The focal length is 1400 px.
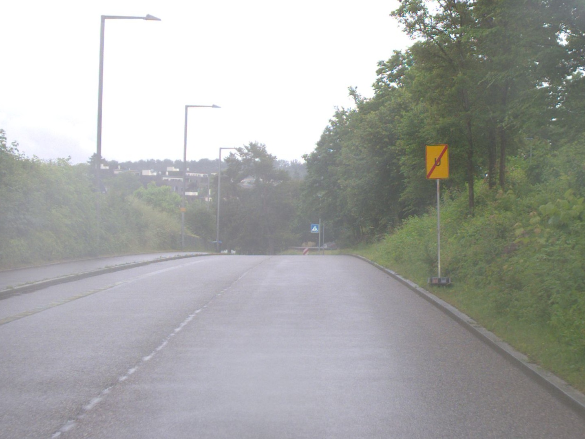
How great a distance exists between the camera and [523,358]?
13.9 m

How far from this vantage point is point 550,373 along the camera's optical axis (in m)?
12.0

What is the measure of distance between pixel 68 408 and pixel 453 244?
19.6 metres

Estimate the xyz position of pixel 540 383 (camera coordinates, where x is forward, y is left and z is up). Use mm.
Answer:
(12035, -2140, -1405)

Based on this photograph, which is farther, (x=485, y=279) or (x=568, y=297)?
(x=485, y=279)

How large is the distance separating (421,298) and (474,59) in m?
12.9

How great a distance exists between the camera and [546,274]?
58.0 ft

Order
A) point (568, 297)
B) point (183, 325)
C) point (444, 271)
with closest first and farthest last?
1. point (568, 297)
2. point (183, 325)
3. point (444, 271)

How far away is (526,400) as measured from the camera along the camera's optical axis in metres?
11.1

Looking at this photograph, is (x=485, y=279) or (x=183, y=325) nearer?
(x=183, y=325)

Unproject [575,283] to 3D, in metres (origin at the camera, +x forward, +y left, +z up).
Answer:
(16.06, -3.26, -0.74)

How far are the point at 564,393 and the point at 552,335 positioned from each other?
3227mm

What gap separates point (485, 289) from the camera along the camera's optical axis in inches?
887

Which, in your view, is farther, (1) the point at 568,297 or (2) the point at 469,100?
(2) the point at 469,100

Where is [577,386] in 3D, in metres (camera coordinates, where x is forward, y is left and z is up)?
(11.07, -2.27, -1.31)

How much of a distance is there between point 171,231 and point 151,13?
2225 centimetres

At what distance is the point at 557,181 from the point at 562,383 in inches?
809

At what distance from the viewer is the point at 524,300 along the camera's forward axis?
16.8m

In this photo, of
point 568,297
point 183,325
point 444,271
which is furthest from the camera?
point 444,271

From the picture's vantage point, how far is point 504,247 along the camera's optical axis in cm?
2371

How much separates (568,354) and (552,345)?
1197mm

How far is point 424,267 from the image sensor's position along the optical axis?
32361 millimetres

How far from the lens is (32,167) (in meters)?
37.4
